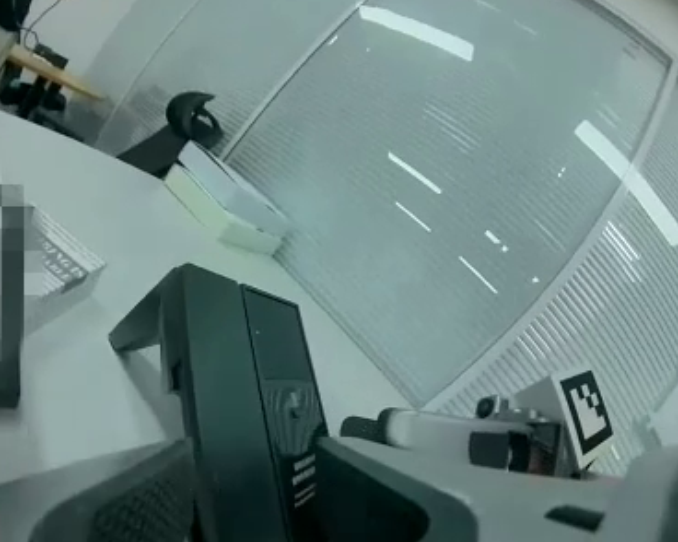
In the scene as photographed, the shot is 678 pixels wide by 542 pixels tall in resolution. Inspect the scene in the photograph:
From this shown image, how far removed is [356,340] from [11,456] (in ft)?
2.584

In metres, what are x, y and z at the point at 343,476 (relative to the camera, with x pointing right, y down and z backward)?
(0.005, 0.060, -0.071)

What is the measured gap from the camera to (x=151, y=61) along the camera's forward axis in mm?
1274

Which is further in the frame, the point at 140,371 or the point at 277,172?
the point at 277,172

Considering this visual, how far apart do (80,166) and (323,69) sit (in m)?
0.939

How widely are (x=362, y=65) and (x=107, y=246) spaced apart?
104.5 cm

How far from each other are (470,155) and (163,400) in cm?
93.3

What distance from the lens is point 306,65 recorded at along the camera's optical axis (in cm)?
98.1

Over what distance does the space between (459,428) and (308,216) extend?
2.663 ft

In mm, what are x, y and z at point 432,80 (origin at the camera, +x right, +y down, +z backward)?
(330, -616, -865)

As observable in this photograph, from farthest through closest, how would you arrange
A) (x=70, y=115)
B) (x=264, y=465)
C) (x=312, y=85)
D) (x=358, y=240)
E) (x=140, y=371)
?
(x=70, y=115), (x=312, y=85), (x=358, y=240), (x=140, y=371), (x=264, y=465)

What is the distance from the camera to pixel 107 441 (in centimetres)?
9.9

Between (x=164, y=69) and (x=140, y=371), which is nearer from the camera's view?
(x=140, y=371)

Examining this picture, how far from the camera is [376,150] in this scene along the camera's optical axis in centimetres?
87.3

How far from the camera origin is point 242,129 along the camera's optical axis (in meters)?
1.001

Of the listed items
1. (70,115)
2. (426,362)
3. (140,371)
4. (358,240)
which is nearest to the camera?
(140,371)

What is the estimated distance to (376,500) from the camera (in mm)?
58

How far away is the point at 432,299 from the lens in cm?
77.9

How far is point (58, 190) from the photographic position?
22.4 cm

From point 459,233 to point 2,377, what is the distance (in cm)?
87.8

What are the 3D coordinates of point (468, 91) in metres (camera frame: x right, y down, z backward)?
(0.433, -0.561, -0.834)

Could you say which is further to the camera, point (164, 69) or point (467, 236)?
point (164, 69)

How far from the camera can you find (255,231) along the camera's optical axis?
69.4cm
